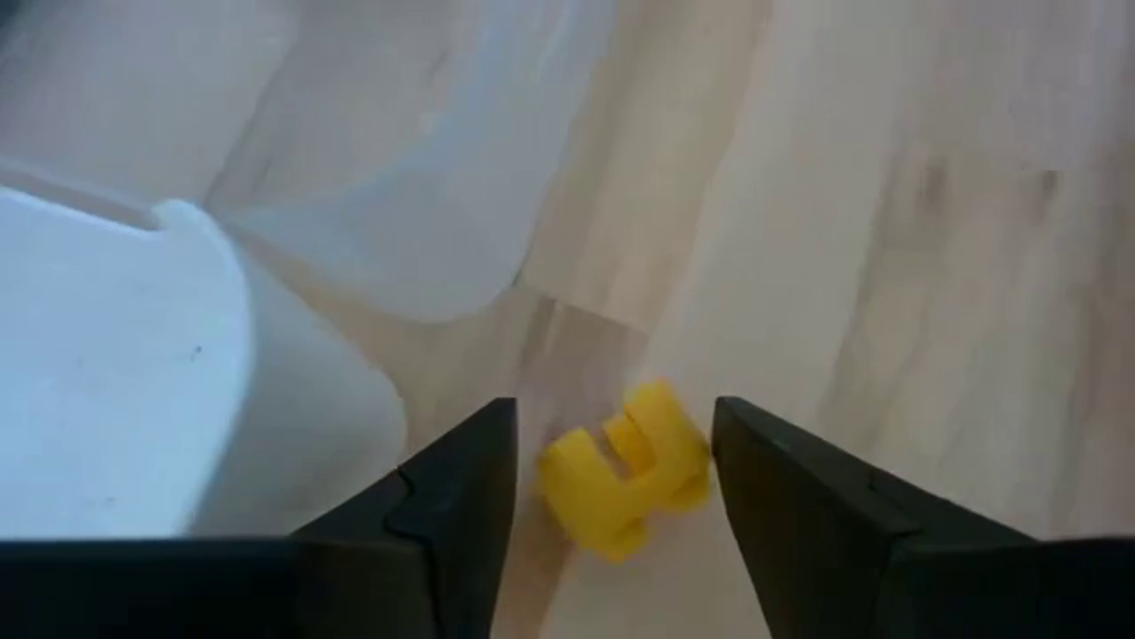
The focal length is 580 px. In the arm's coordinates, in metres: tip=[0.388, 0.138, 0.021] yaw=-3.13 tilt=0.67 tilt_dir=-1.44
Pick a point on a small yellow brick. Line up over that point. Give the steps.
Small yellow brick: pixel (619, 478)
Going straight down, the gripper lands at: (625, 438)
Gap right in the image ≈ -0.001 m
Gap up in the image ≈ -0.008 m
Image right, in the arm's axes = (cos(yaw), sin(yaw)) = (cos(-3.13), sin(-3.13)) = (-1.000, -0.012)
Image up, in the arm's axes = (-sin(yaw), cos(yaw)) = (0.012, -1.000)
Move = gap right · image right + gap up · image up = -0.001 · (-1.000, -0.012) + (-0.008) · (0.012, -1.000) = (0.001, 0.008) m
Target = tip + move = (0.388, 0.138) + (0.001, 0.008) = (0.389, 0.146) m
Length of the move = √(0.001² + 0.008²) = 0.008 m
Lined up before moving (within 0.02 m)? 0.008 < 0.02, so yes
